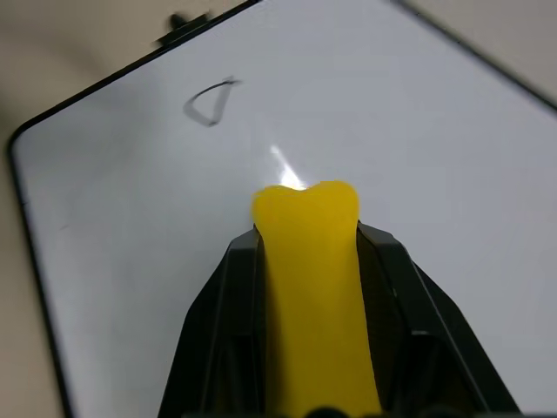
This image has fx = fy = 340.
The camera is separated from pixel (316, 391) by 78 mm.
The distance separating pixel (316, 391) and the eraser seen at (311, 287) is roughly 24 mm.
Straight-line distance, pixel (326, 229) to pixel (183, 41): 124 mm.
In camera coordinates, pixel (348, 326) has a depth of 83 mm.
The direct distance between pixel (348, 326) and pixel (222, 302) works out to 34 mm.
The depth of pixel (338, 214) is 98 mm.
